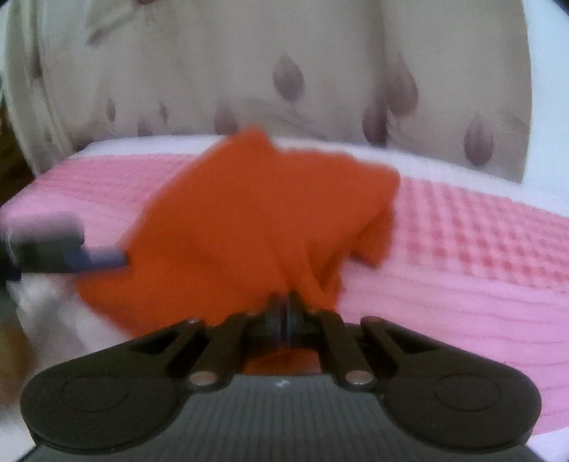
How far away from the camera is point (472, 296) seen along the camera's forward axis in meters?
0.160

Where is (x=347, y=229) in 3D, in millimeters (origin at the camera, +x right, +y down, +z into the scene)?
(52, -3, 203)

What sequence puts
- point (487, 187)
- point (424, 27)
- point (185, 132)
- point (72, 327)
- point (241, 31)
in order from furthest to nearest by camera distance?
1. point (185, 132)
2. point (241, 31)
3. point (487, 187)
4. point (424, 27)
5. point (72, 327)

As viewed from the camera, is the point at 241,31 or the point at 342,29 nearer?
the point at 342,29

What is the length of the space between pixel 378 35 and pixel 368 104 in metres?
0.113

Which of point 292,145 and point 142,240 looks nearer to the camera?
point 142,240

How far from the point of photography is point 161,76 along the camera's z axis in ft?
1.444

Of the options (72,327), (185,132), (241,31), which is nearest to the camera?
(72,327)

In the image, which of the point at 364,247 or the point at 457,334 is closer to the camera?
the point at 457,334

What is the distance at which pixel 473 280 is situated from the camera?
17.2cm

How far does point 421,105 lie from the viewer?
0.297 metres

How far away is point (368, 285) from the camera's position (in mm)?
184

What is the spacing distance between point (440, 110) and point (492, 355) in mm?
321

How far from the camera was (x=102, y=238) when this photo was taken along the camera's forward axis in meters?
0.275

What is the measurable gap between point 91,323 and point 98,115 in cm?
69.1

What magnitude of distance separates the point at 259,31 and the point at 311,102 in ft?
0.498

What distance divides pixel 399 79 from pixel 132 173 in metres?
0.443

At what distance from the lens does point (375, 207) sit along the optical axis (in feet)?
0.725

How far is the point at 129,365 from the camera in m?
0.055

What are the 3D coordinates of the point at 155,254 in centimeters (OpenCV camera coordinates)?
(-10.1, 1.7, 19.8)

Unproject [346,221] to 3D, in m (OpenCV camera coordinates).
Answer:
(0.052, -0.009, 0.204)

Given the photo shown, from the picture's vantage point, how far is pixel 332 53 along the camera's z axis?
0.328 m

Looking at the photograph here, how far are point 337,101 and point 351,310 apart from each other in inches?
13.07
